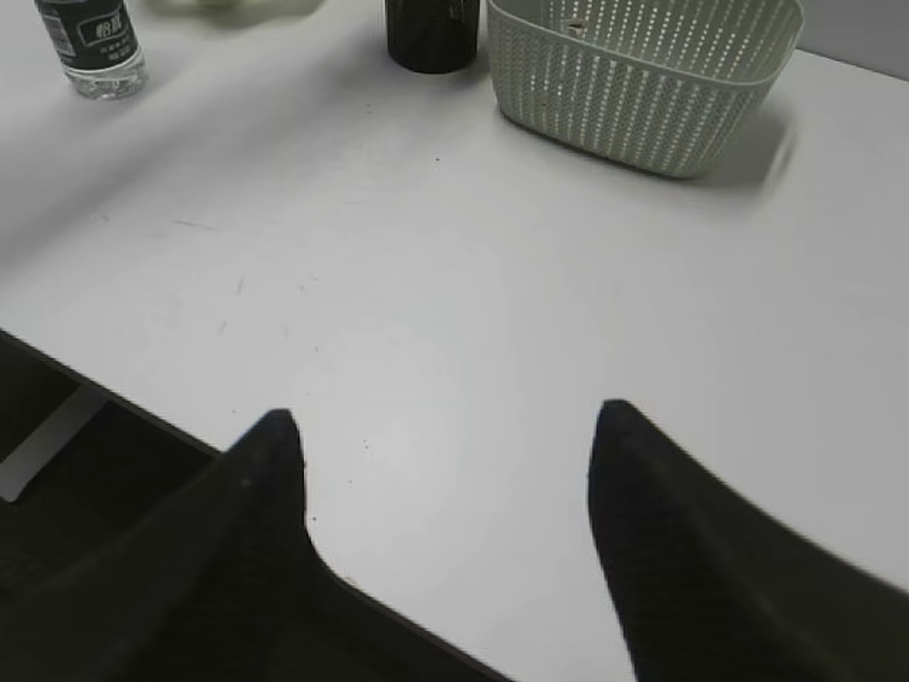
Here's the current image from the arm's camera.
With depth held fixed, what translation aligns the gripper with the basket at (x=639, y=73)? 12.8 centimeters right, then 2.9 centimeters up.
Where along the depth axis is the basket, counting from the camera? 44.7 centimeters.
